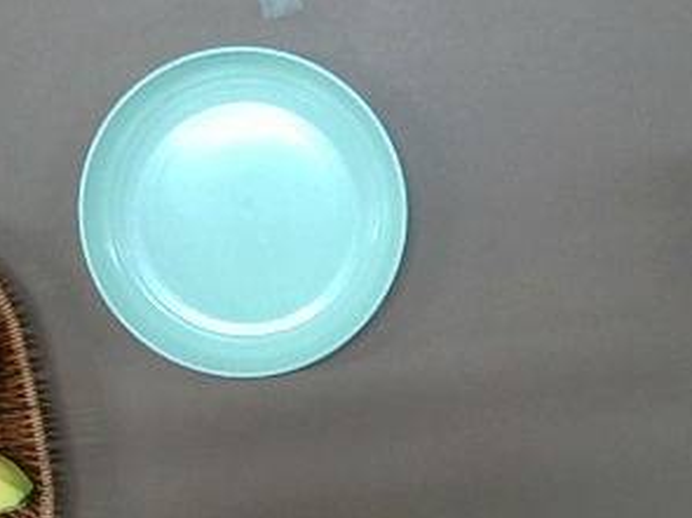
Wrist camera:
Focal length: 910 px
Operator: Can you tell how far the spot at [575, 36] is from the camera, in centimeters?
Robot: 55.7
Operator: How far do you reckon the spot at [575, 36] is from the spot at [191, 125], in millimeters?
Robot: 240
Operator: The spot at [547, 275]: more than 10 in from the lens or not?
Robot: yes
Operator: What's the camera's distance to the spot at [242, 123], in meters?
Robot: 0.557
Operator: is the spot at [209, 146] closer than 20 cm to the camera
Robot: no
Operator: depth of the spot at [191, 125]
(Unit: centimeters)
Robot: 55.7
